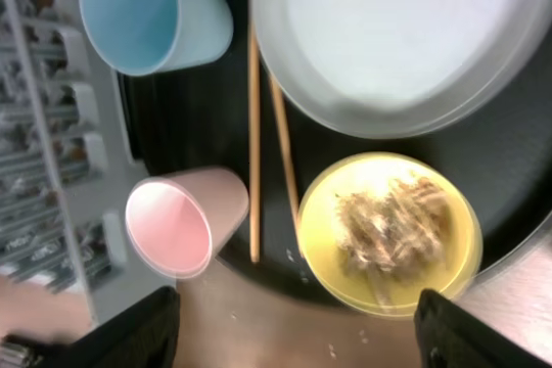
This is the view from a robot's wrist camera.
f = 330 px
Is the cup at <151, 36> further left than the gripper is?
(a) No
(b) Yes

b

What forward advance puts the fingertips level with the cup at <151, 36>?
(a) 189 mm
(b) 46 mm
(c) 93 mm

a

can u tell if the chopstick at <254, 61> is left or right of gripper
(a) right
(b) left

b

By how much should the gripper move forward to bring its tips level with the chopstick at <254, 61>?
(a) 106 mm
(b) 215 mm

b

For the gripper to line up with the cup at <151, 36>, what vertical move in the gripper frame is needed?
(a) down by 69 mm
(b) up by 69 mm

b

As seen by the hand camera, should the hand move up or down to line up on the chopstick at <254, 61>?
(a) down
(b) up

b

